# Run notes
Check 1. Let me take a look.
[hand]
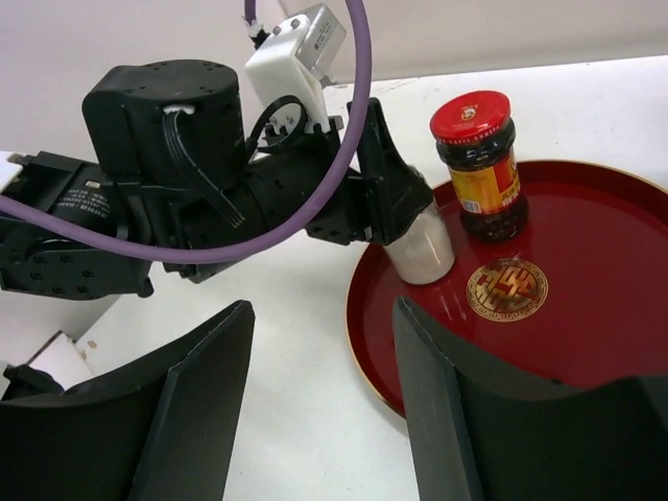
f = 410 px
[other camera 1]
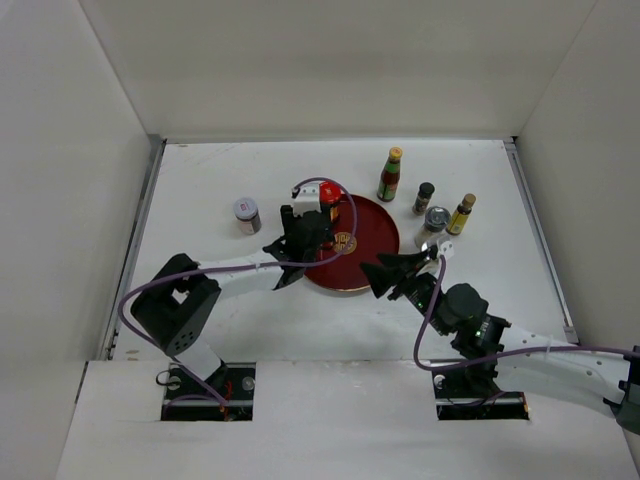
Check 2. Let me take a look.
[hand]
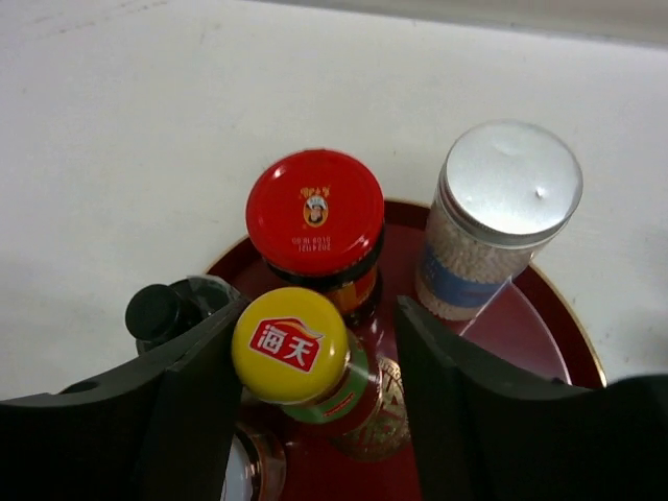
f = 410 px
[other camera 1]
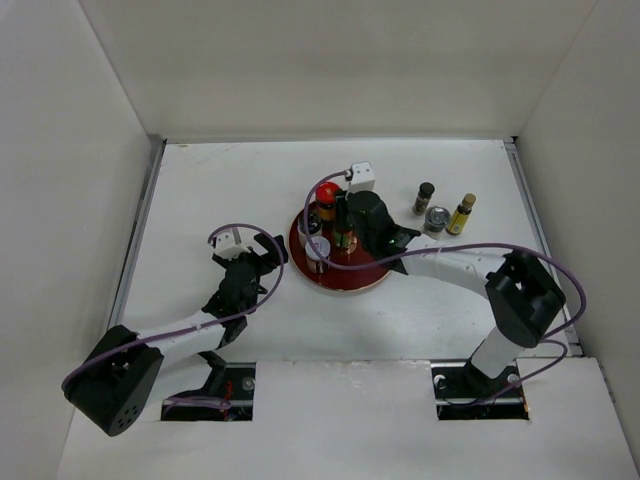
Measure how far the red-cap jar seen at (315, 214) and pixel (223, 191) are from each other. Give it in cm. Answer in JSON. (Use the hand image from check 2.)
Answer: {"estimate_cm": 20.0}
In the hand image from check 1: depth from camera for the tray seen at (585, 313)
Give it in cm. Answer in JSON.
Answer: {"estimate_cm": 32.7}
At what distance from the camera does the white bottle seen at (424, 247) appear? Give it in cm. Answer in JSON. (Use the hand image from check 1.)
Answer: {"estimate_cm": 38.3}
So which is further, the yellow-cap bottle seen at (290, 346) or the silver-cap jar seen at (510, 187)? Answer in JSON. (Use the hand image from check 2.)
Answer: {"estimate": "silver-cap jar"}
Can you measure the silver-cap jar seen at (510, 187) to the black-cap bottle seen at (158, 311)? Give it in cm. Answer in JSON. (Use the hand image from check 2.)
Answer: {"estimate_cm": 15.6}
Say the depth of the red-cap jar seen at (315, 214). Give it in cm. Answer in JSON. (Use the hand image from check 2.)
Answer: {"estimate_cm": 19.1}
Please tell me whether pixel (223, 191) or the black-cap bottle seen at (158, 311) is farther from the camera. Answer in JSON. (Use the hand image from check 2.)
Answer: {"estimate": "pixel (223, 191)"}
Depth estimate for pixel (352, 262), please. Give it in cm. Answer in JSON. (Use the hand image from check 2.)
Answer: {"estimate_cm": 18.6}
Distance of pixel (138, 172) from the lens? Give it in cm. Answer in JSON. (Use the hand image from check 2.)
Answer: {"estimate_cm": 38.2}
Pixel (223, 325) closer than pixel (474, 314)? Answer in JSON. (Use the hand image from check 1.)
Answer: {"estimate": true}
